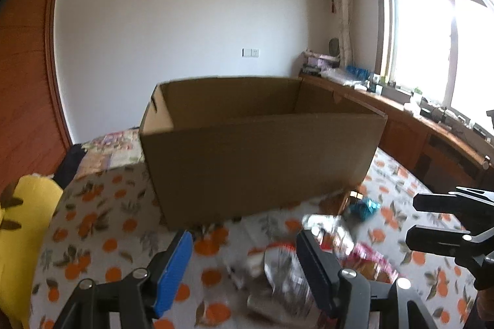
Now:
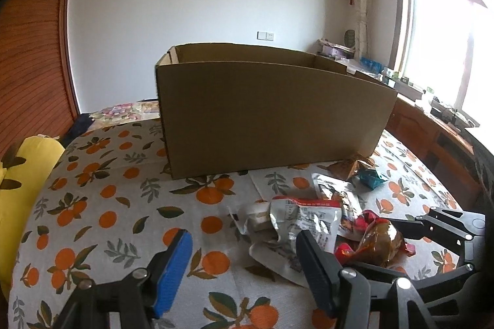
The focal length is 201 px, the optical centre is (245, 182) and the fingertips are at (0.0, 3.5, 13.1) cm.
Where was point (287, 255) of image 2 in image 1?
[282, 303]
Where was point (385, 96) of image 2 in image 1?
[372, 125]
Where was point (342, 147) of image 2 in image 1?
[332, 180]
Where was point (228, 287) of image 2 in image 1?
out of view
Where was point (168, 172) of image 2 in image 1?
[164, 224]
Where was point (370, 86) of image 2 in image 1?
[357, 120]
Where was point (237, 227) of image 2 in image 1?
[235, 280]
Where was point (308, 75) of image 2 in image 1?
[293, 122]
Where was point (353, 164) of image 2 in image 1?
[344, 197]
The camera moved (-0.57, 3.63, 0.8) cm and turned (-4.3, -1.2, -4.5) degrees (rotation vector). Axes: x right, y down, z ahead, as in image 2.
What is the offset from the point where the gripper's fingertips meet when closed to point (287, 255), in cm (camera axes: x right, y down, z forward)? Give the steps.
Same point in image 1: (282, 303)
Lens distortion: too large to triangulate
Depth by eye ~ 14.2 cm
Right of the camera ~ 3.2 cm
Down from the camera ~ 5.5 cm
From the fingertips = (right, down, depth) - fingertips = (3.2, 5.5, 14.2) - (0.0, 3.5, 13.1) = (3.2, 2.0, 1.1) cm
Between the fingers? no
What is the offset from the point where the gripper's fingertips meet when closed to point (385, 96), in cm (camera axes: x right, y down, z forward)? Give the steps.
Same point in image 1: (372, 125)
Lens distortion: too large to triangulate
Depth by eye ~ 19.8 cm
Right of the camera ~ 18.4 cm
Down from the camera ~ -11.3 cm
From the fingertips = (right, down, depth) - fingertips = (18.4, -11.3, 19.8) - (0.0, 3.5, 13.1) = (18.4, -14.8, 6.7) cm
Between the fingers? no
